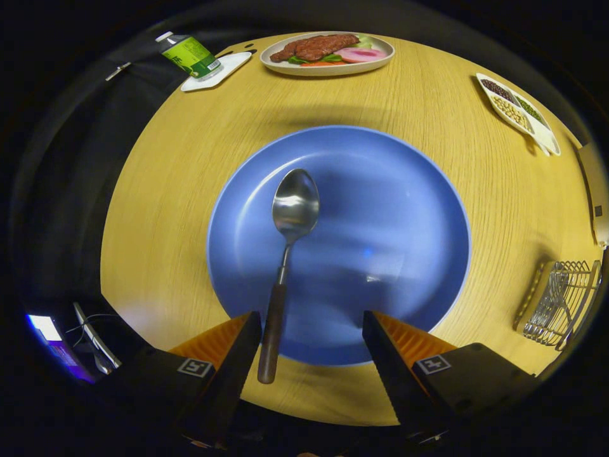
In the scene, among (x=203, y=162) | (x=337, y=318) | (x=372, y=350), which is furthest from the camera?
(x=203, y=162)

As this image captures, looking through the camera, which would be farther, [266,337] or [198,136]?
[198,136]

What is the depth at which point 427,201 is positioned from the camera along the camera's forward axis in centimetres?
14.4

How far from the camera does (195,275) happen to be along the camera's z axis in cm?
19.7

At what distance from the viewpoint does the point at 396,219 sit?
0.153m

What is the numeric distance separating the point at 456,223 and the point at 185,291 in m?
0.272

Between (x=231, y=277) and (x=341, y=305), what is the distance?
9.5 centimetres

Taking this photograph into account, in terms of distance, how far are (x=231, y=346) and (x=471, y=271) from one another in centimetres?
19.2

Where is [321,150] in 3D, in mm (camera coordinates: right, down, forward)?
(14, -77, 168)

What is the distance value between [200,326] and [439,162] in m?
0.313

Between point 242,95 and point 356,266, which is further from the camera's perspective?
point 242,95

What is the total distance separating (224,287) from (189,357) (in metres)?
0.090

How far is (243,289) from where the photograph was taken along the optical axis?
0.166m

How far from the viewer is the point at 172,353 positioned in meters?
0.066

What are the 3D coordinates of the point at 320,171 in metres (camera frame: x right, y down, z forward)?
(0.013, -0.056, 0.171)

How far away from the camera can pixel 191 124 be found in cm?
24.5

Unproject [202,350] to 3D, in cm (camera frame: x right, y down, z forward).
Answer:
(-5.5, 7.1, 8.1)

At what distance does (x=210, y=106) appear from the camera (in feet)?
0.797

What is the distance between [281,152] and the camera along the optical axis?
0.545 ft

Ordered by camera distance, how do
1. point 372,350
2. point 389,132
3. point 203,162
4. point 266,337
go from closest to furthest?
1. point 372,350
2. point 266,337
3. point 389,132
4. point 203,162

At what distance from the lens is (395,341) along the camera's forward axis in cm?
8.9

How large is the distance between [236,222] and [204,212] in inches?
2.30
